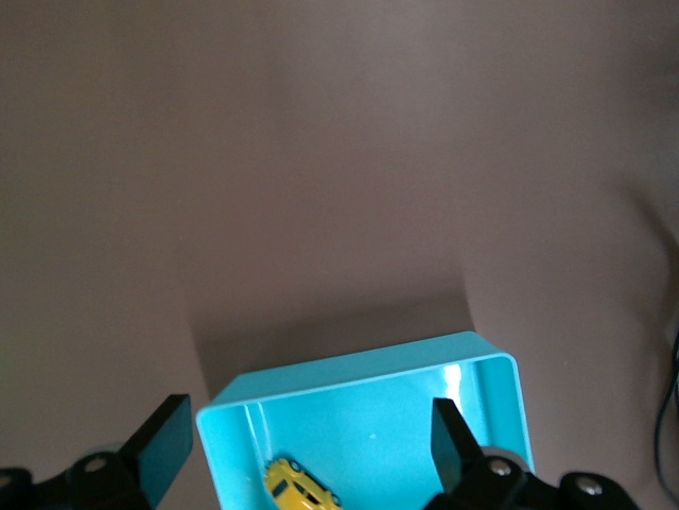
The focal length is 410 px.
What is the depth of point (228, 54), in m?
0.457
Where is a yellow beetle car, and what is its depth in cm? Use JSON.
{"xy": [293, 488], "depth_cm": 49.3}
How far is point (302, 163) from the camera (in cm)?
47.1
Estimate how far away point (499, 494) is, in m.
0.094
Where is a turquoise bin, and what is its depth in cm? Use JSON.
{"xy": [350, 414], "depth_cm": 51.1}
